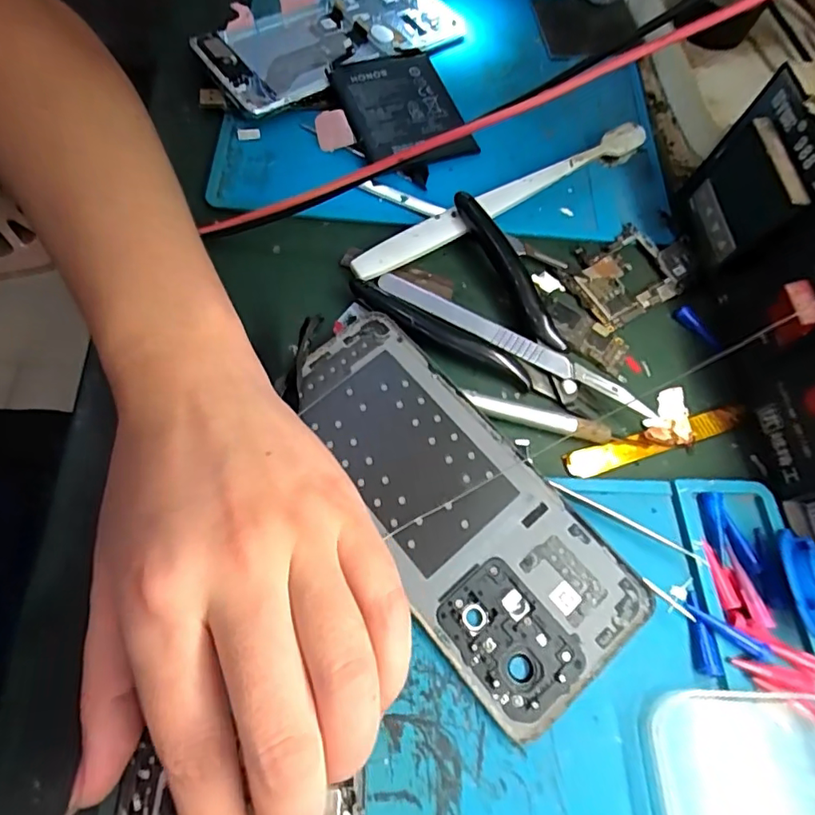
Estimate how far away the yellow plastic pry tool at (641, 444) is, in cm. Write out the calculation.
Edges: (565, 468), (741, 415)
Actual span across the view ≈ 7.9 cm
Span in the image = √((741 − 565)² + (468 − 415)²) = 184 px
Focal length ≈ 540 px
Depth = focal length × actual span ÷ span in the image = 540 × 7.9 ÷ 184 = 23.2 cm
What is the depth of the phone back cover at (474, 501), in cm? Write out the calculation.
Edges: (300, 371), (593, 678)
Actual span across the view ≈ 16.7 cm
Span in the image = √((593 − 300)² + (678 − 371)²) = 424 px
Depth = focal length × actual span ÷ span in the image = 540 × 16.7 ÷ 424 = 21.3 cm
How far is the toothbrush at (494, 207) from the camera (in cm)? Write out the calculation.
Edges: (354, 273), (644, 131)
Actual span across the view ≈ 16.6 cm
Span in the image = √((644 − 354)² + (273 − 131)²) = 323 px
Depth = focal length × actual span ÷ span in the image = 540 × 16.6 ÷ 323 = 27.8 cm
